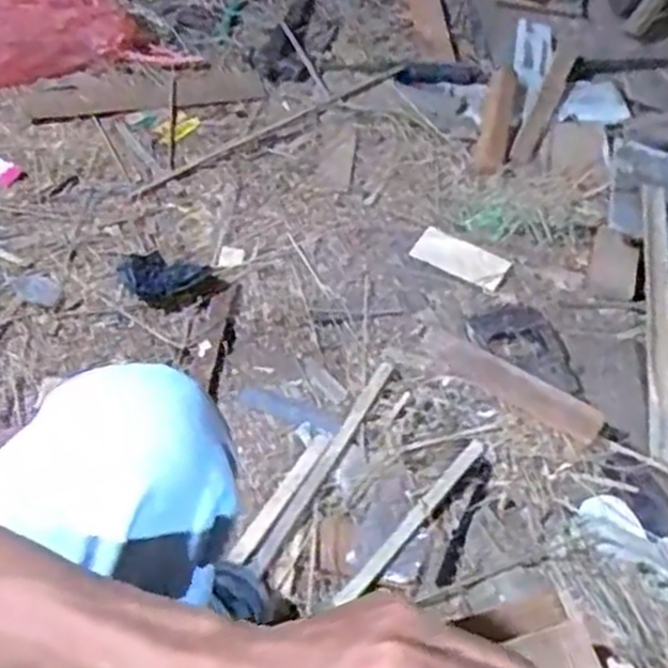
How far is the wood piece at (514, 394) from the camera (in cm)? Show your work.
Endpoints: (423, 338), (601, 432)
Real size ≈ 23.3 cm
Apparent size = sqrt((601 - 423)^2 + (432 - 338)^2) = 201 px
Focal length ≈ 800 px
Distance from the camera = focal length * real size / apparent size = 800 * 23.3 / 201 = 92.7 cm
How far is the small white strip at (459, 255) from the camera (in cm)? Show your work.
Endpoints: (416, 241), (504, 280)
Real size ≈ 13.1 cm
Apparent size = sqrt((504 - 416)^2 + (280 - 241)^2) = 96 px
Distance from the camera = focal length * real size / apparent size = 800 * 13.1 / 96 = 109.2 cm
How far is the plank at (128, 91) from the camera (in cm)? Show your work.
Endpoints: (20, 104), (262, 80)
Real size ≈ 39.1 cm
Apparent size = sqrt((262 - 20)^2 + (104 - 80)^2) = 243 px
Distance from the camera = focal length * real size / apparent size = 800 * 39.1 / 243 = 128.7 cm
